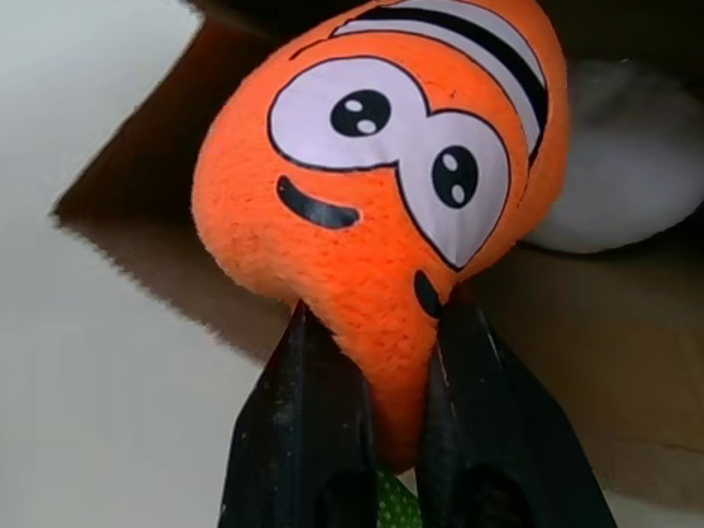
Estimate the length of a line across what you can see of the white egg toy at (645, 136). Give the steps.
Real size ≈ 5.5 cm
Edges: (619, 246), (661, 73)
Apparent size = √((661 − 619)² + (246 − 73)²) = 178 px
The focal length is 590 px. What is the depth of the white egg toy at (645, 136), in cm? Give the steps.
Depth = focal length × real size / apparent size = 590 × 5.5 / 178 = 18.2 cm
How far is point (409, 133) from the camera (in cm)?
7.9
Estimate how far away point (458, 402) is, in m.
0.063
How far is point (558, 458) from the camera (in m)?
0.061
